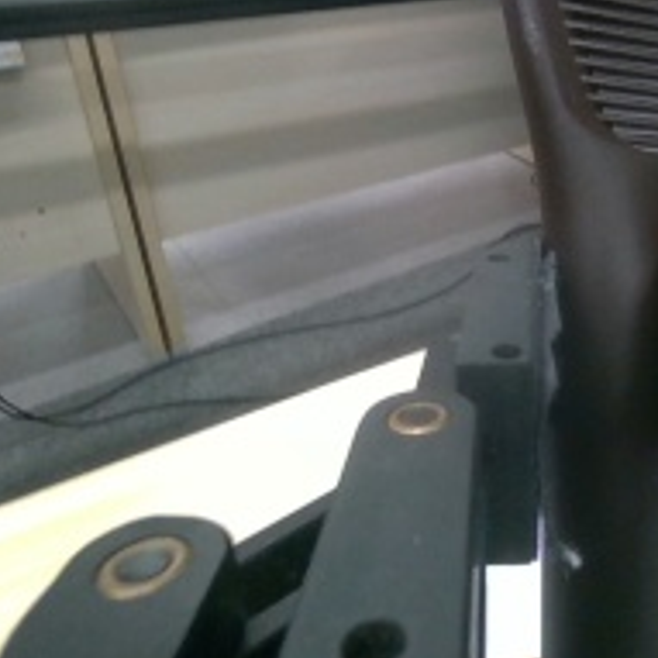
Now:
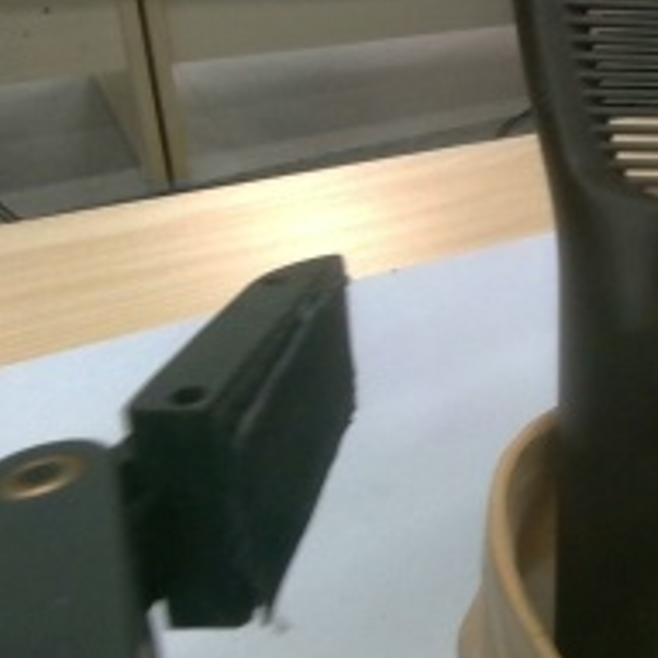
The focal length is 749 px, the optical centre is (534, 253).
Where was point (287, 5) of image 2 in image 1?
[267, 171]
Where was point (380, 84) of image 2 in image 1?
[365, 225]
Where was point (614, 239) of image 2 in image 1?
moved
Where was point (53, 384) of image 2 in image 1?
out of view
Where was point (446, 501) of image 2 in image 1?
out of view
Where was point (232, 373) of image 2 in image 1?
on the gripper
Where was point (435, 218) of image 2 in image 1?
hidden
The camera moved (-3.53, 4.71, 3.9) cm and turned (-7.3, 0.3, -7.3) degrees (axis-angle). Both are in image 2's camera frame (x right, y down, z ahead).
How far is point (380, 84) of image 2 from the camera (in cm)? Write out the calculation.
In image 1: (365, 225)
Lens distortion: small
Corrected for the turn = (365, 225) rotated by (7.3, -0.3, 7.3) degrees = (369, 107)
Shift in y = 107 - 84 = 23 px
Pixels from centre = 107 - 253 = -146 px
Depth = (focal length * move down - pixels from centre * move ahead) / shift = (749 * 4.71 - (-146) * 3.9) / 23 = (3527.79 - (-569.4)) / 23 = 4097.19 / 23 = 178.1 cm
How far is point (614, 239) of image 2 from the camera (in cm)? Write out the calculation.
In image 1: it moved, so can't triangulate
Depth by eye: about 9.2 cm
